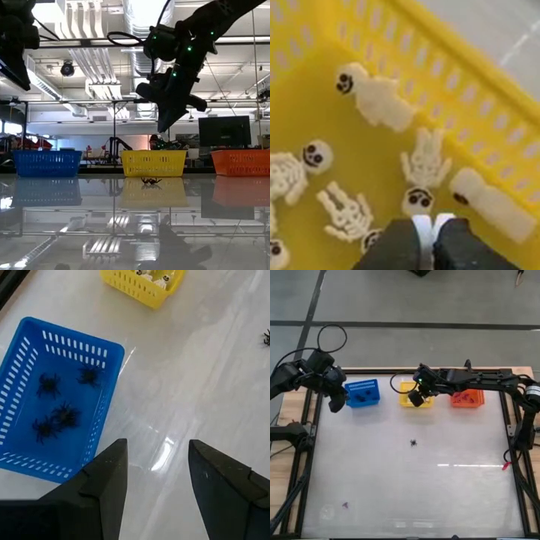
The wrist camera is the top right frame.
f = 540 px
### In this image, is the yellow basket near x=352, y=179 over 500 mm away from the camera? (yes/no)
no

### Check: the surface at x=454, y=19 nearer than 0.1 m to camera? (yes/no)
no

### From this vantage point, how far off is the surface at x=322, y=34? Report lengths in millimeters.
Depth: 217 mm.

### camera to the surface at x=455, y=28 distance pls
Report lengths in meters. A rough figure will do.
The surface at x=455, y=28 sits about 0.24 m away.

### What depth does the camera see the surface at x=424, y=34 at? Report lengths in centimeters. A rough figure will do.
Approximately 18 cm.

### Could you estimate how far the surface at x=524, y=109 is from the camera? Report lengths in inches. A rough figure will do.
Close to 7 in.

